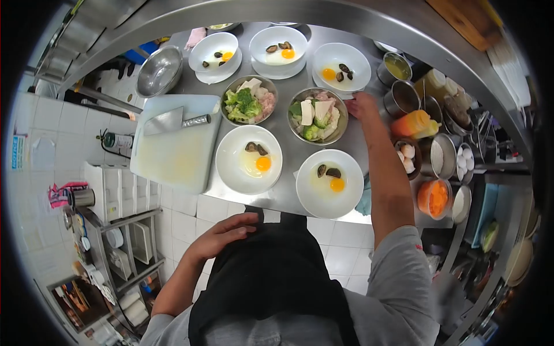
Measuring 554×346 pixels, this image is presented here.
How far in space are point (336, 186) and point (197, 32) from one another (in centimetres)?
86.0

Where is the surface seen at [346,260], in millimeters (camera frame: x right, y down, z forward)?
(596, 772, 1271)

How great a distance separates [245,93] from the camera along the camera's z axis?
0.466 meters

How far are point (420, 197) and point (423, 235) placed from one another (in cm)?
50.6

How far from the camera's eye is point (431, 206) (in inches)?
16.57

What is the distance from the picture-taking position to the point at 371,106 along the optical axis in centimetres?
38.8

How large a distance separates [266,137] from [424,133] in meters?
0.493

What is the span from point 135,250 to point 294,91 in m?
1.862

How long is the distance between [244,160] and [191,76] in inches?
16.01

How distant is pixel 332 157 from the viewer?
0.505 m

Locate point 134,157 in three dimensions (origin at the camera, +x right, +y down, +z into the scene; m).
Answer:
(-0.587, -0.048, 0.562)

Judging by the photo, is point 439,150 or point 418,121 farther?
point 439,150

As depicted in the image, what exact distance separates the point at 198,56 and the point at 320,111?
1.625ft

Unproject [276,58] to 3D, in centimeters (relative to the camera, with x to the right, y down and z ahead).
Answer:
(0.2, -38.9, 53.9)

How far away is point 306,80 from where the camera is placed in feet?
1.774

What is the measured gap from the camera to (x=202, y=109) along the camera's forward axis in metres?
0.536

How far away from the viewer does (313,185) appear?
0.501 metres

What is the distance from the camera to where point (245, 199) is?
57.1 centimetres

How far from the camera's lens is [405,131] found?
418mm
